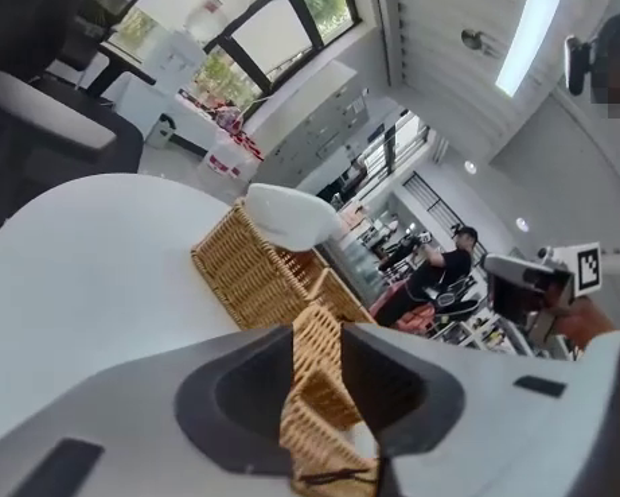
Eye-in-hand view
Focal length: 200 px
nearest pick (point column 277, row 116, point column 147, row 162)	point column 147, row 162
